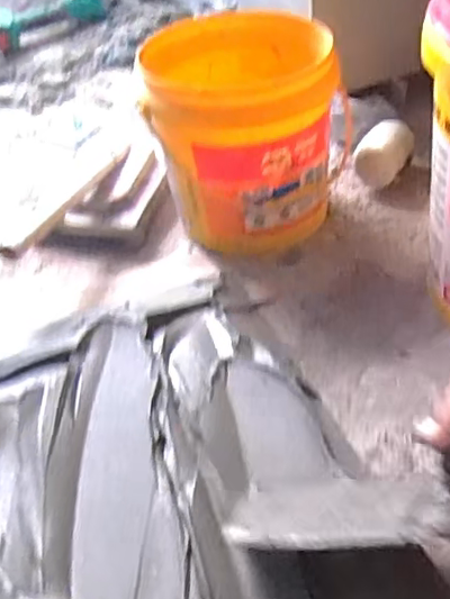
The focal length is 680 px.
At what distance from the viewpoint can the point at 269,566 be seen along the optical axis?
0.542 metres

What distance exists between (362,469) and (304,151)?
38.4cm

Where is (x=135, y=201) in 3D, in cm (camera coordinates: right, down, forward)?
(-11.7, -13.2, 91.6)

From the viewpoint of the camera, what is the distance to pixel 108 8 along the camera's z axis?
144.7 centimetres

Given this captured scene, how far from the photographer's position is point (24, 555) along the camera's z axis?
569 millimetres

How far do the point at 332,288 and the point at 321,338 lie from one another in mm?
93

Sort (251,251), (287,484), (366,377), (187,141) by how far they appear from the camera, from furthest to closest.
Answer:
(251,251)
(187,141)
(366,377)
(287,484)

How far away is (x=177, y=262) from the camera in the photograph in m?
0.877

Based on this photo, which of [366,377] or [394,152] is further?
[394,152]

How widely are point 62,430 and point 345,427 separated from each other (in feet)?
0.891

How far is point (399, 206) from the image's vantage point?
92.9 centimetres

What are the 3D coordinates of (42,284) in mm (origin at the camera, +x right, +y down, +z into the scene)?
(-234, -21, 912)

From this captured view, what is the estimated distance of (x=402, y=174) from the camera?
0.939 metres

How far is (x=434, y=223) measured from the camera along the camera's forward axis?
0.712 meters

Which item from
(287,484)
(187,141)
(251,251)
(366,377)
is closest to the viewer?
(287,484)

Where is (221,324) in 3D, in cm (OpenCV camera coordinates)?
(-0.2, 2.5, 74.4)

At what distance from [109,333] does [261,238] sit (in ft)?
0.806

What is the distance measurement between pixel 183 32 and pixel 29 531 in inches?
24.10

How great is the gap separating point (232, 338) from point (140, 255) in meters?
0.248

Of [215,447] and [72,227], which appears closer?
[215,447]

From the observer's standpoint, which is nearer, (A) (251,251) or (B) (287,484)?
(B) (287,484)

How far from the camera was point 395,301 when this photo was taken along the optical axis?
80.0 centimetres

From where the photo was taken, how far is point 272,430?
0.632 metres
